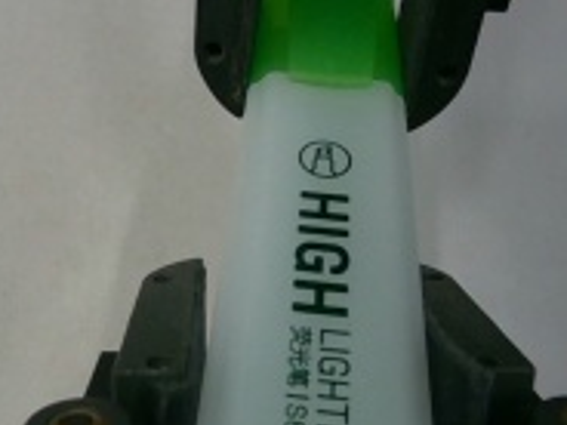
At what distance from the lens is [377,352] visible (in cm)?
7.0

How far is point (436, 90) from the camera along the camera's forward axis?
0.104 metres

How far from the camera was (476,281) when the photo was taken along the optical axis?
5.76 inches

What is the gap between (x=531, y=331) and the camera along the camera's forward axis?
14.1 centimetres

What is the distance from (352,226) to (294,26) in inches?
1.43

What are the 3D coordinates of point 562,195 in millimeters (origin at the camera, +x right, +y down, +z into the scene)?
(64, -4, 159)

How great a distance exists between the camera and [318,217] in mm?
80

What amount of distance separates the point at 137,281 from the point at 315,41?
7.0 cm

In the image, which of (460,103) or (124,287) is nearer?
(124,287)

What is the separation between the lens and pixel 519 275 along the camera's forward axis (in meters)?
0.147

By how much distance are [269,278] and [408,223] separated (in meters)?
0.019

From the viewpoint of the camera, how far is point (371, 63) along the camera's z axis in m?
0.098

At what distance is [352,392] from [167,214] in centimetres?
9.4

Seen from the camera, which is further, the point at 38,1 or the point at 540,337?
the point at 38,1

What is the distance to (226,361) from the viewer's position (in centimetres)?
6.9

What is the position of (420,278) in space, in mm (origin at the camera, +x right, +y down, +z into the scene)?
(16, 8, 80)

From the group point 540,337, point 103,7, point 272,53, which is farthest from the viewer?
point 103,7

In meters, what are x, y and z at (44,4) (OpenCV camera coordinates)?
(-0.067, -0.058, 0.187)

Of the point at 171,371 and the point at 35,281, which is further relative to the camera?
the point at 35,281

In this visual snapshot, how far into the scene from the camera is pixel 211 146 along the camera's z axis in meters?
0.164

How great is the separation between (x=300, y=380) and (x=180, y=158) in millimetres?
102

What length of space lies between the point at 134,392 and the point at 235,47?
0.051 m

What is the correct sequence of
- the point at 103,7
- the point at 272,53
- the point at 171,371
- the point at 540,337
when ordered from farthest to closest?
the point at 103,7 → the point at 540,337 → the point at 272,53 → the point at 171,371
